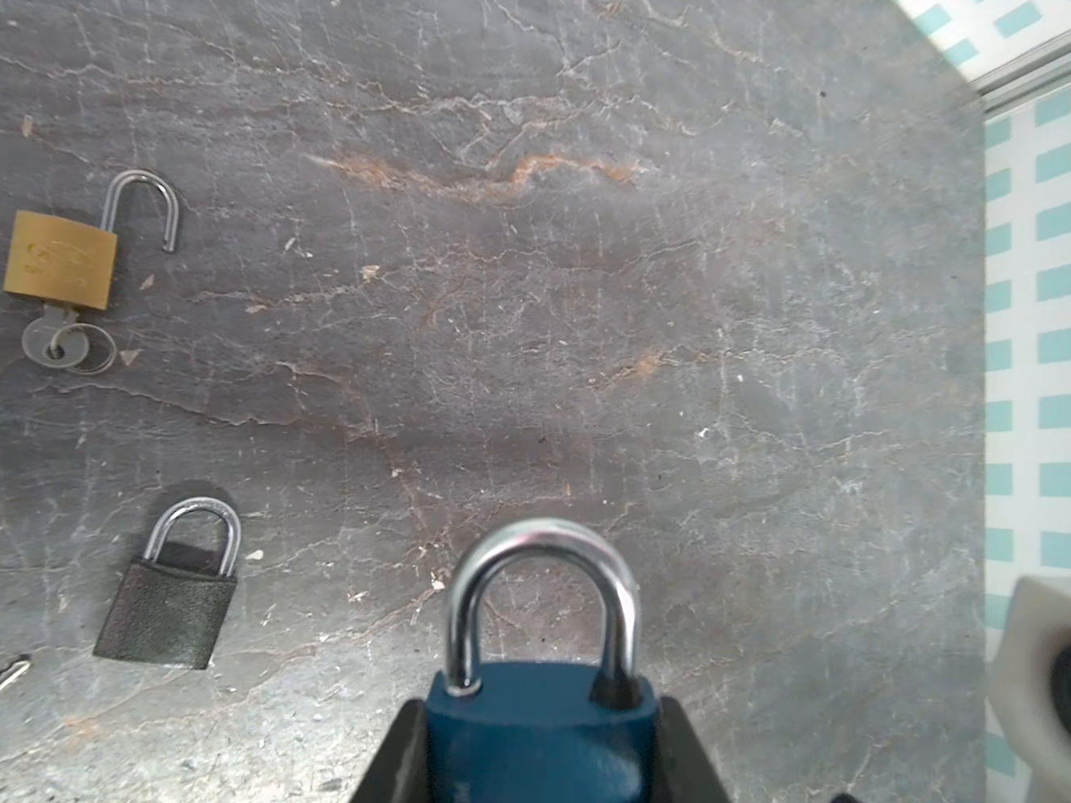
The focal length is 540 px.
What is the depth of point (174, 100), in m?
0.192
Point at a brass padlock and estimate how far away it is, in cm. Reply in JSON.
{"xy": [58, 251], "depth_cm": 16.5}
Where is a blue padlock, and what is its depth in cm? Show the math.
Location: (545, 732)
Edge pixels: (428, 715), (654, 715)
Apparent span = 654 - 428 = 226 px
True span ≈ 3.5 cm
Distance = focal length · true span / apparent span = 540 · 3.5 / 226 = 8.4 cm
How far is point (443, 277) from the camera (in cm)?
24.0
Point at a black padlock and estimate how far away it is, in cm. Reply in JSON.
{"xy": [165, 615], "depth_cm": 17.1}
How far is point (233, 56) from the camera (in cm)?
20.3
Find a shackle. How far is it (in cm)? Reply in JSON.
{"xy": [545, 535], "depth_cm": 8.2}
